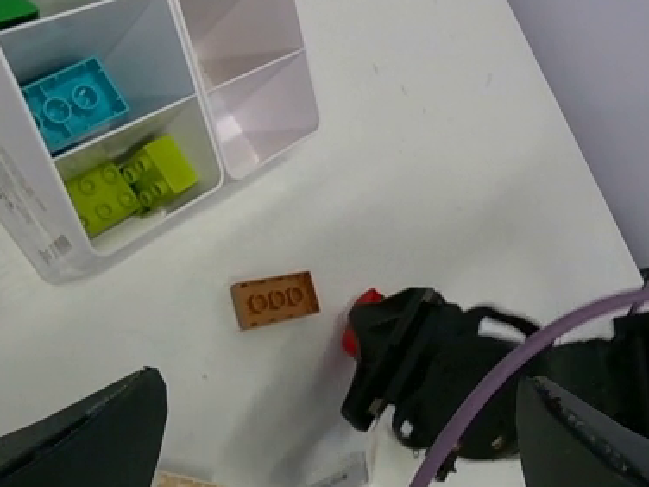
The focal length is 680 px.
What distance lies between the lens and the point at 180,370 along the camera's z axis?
16.64 inches

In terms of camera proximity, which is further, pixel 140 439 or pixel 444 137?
pixel 444 137

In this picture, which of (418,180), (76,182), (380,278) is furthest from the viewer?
(418,180)

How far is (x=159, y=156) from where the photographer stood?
396mm

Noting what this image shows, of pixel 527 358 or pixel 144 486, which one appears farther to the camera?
pixel 527 358

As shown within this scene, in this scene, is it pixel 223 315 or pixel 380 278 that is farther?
pixel 380 278

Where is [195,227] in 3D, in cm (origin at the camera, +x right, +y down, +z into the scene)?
(-8.5, -1.0, 45.9)

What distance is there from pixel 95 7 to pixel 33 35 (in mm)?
32

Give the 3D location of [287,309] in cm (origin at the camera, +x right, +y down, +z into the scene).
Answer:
(-2.6, 4.8, 48.0)

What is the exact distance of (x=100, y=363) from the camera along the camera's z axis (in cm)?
39.3

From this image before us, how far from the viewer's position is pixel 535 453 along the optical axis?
0.428ft

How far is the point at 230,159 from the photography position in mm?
489

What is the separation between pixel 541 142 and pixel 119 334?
559 mm

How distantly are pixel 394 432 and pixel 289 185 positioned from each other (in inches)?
9.15

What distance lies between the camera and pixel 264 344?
468mm

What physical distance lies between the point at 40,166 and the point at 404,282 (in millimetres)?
330

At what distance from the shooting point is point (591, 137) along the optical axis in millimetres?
876

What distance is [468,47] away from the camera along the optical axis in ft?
2.406

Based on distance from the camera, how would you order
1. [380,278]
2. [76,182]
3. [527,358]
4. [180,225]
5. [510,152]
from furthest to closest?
[510,152] > [380,278] > [180,225] > [76,182] > [527,358]

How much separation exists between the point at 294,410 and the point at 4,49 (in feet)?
0.924

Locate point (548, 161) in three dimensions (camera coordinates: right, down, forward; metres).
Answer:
(0.260, -0.095, 0.782)

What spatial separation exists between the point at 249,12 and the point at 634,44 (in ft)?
1.779

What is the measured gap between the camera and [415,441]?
343 mm
